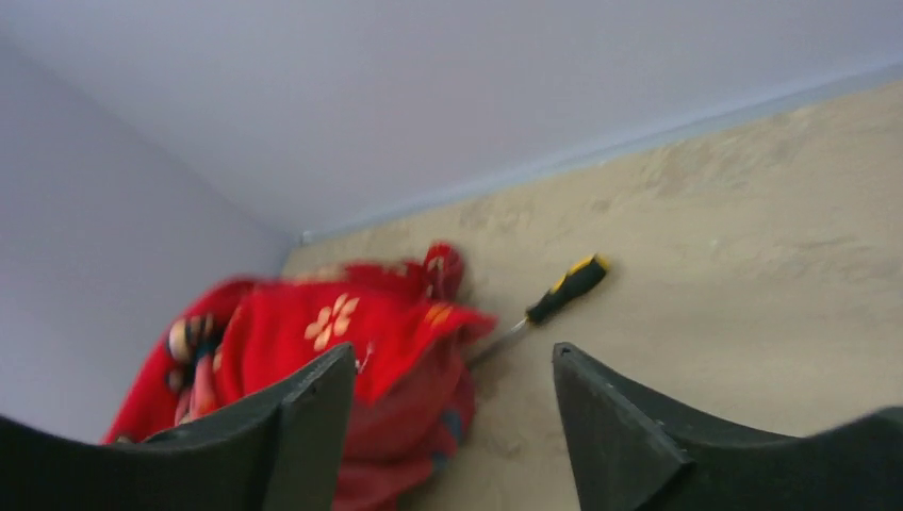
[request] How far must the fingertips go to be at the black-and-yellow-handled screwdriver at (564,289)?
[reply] 353 mm.
